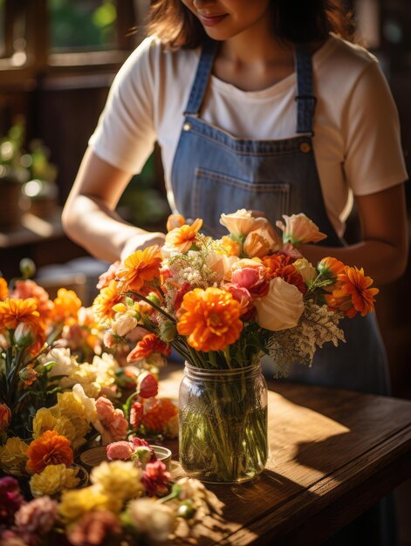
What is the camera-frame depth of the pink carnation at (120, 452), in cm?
146.6
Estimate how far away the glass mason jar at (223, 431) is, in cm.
148.9
